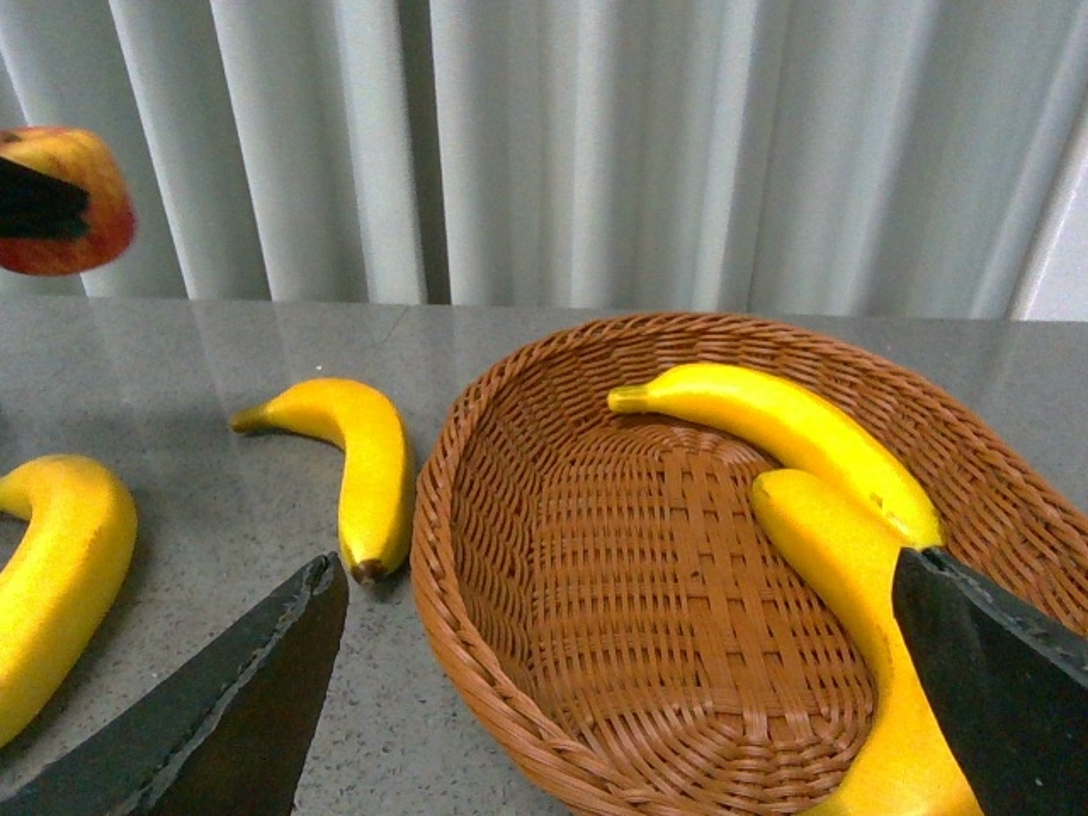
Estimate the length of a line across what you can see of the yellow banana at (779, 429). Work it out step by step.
True size ≈ 15.6 cm
Edges: (659, 377), (925, 494)
Size in pixels = √((925 - 659)² + (494 - 377)²) = 291 px
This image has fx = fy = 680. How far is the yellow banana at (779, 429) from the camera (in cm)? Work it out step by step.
Distance from the camera = focal length · true size / size in pixels = 680 · 15.6 / 291 = 36.5 cm
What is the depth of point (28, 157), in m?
0.26
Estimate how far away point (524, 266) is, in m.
0.65
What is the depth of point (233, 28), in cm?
53.0
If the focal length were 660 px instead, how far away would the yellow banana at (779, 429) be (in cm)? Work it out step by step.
Distance from the camera = focal length · true size / size in pixels = 660 · 15.6 / 291 = 35.4 cm
